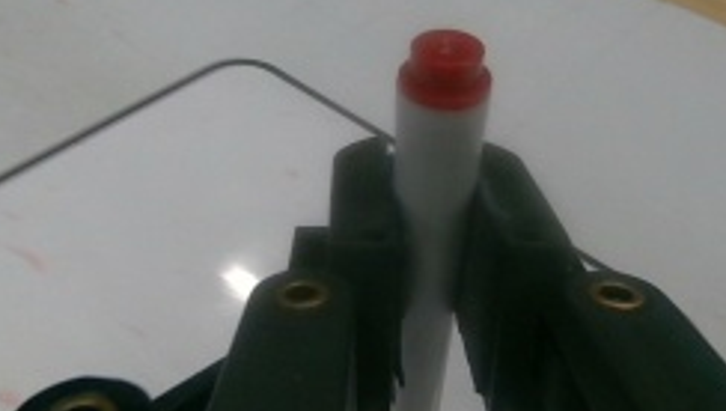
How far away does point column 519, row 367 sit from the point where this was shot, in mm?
Roughly 82 mm
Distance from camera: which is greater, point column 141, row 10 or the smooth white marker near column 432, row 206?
Point column 141, row 10
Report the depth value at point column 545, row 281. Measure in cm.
Roughly 7.7 cm
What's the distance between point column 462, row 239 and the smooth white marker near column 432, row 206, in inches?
Roughly 0.3 in
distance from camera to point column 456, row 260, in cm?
Roughly 9.3 cm
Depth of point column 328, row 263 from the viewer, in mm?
Roughly 82 mm
